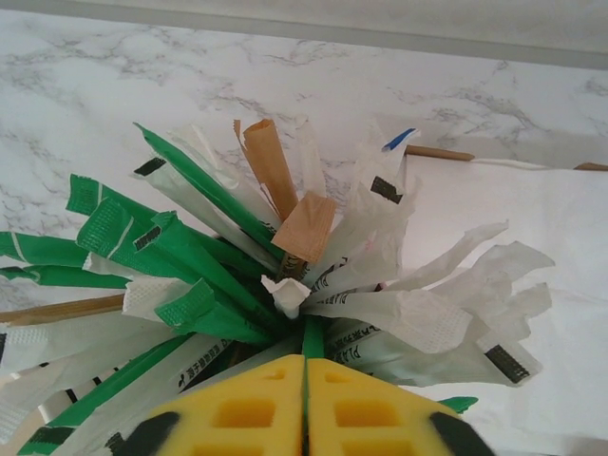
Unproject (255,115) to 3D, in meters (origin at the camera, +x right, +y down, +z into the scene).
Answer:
(-0.046, -0.108, 0.352)

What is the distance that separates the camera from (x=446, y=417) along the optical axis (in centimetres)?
6.2

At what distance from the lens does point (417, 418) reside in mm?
62

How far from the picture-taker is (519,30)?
1.202 feet

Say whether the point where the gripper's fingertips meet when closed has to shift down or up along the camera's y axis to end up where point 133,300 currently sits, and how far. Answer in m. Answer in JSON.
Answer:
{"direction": "up", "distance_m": 0.019}

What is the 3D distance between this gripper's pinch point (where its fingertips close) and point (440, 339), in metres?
0.035

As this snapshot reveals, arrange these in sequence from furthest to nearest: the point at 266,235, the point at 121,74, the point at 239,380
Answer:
the point at 121,74 → the point at 266,235 → the point at 239,380

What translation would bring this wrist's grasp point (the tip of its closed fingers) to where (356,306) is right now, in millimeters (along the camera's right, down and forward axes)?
(16, -12, 23)

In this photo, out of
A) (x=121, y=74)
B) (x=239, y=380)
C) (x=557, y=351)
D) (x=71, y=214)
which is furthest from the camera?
(x=121, y=74)

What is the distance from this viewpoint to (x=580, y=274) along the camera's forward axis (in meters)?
0.275

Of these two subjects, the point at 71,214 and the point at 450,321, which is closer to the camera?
the point at 450,321

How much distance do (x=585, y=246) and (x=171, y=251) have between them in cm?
30.1

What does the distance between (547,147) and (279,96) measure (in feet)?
0.836

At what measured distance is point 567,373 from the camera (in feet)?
0.858

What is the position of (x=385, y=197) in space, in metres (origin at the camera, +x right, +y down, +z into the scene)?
(0.024, -0.010, 0.112)

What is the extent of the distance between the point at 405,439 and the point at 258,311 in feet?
0.285

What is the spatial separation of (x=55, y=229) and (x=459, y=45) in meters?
0.421

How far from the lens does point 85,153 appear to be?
343 mm

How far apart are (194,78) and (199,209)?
0.918 feet

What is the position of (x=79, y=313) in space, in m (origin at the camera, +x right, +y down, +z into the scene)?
(-0.065, 0.024, 0.108)

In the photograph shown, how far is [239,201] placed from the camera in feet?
0.415

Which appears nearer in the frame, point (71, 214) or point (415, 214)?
point (415, 214)

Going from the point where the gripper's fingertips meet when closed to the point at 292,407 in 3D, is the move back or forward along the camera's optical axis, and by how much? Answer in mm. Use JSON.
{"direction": "back", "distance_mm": 28}

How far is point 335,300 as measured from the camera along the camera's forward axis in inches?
5.01

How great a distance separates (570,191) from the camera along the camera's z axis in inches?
11.18

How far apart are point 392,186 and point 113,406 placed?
0.324 feet

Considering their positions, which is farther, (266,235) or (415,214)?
(415,214)
